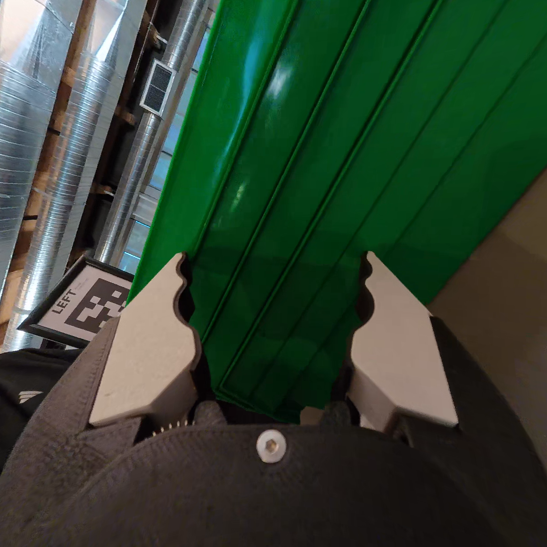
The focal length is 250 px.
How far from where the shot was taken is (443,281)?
16.2cm

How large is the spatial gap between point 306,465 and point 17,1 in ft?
10.98

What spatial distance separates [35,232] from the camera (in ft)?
9.95

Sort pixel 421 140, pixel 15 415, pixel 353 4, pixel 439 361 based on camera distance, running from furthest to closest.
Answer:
1. pixel 15 415
2. pixel 421 140
3. pixel 353 4
4. pixel 439 361

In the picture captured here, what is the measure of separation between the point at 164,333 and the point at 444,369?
3.27 inches

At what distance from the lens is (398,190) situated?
0.13 meters

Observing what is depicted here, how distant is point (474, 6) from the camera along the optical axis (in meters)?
0.10

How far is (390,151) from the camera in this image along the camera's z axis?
0.12 meters

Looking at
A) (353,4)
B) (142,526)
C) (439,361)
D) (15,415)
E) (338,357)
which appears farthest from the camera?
(15,415)

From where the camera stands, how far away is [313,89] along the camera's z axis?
0.11 meters

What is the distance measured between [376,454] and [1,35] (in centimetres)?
331.5

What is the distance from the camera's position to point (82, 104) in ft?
8.75

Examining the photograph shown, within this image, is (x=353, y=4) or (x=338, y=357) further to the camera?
(x=338, y=357)

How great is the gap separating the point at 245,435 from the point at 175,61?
5285mm

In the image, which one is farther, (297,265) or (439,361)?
(297,265)

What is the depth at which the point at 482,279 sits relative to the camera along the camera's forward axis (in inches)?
5.67

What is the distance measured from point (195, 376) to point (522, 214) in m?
0.19

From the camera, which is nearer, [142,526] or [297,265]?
[142,526]

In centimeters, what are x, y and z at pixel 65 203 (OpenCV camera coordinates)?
(-245.1, -82.7, 294.9)

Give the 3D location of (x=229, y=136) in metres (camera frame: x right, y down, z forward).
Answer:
(-0.021, -0.064, 0.117)

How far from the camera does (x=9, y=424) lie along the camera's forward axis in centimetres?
29.0

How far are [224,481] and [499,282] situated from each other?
6.41 inches

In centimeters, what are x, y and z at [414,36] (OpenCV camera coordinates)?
(5.9, -9.9, 10.4)
